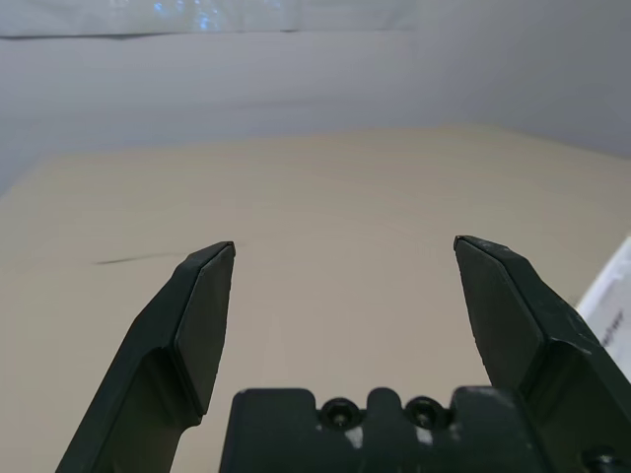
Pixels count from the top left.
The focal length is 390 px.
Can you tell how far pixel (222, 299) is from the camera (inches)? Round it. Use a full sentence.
Along the camera's viewing axis, pixel (222, 299) is 5 in out.
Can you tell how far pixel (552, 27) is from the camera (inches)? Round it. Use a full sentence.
Along the camera's viewing axis, pixel (552, 27) is 45 in out.
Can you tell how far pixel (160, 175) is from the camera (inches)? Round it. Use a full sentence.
Along the camera's viewing axis, pixel (160, 175) is 30 in out.
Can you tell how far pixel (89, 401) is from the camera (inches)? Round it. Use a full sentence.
Along the camera's viewing axis, pixel (89, 401) is 11 in out.
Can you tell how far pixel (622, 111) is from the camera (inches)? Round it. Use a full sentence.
Along the camera's viewing axis, pixel (622, 111) is 52 in out.
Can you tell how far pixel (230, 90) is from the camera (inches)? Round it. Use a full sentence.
Along the camera's viewing axis, pixel (230, 90) is 40 in out.
